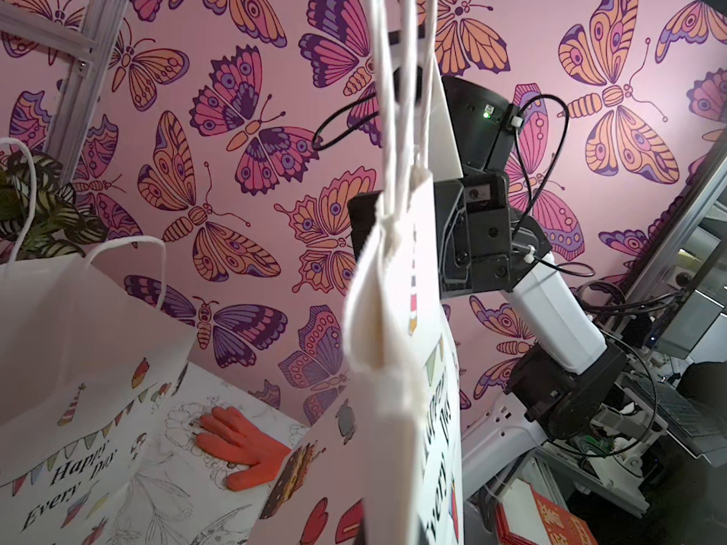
farther from camera: the spot at [375, 498] than the spot at [325, 41]?

nope

From this vantage point, how far off is the spot at [39, 276] (centimetres)? Just the number.

39.3

Give the 3D distance separating the spot at [568, 217] and the spot at [235, 316]. Use centimetres. Just the number.

62.9

